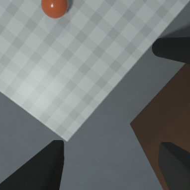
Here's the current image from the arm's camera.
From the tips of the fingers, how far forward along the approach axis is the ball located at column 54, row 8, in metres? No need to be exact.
0.27
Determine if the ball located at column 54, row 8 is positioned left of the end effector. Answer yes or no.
Yes
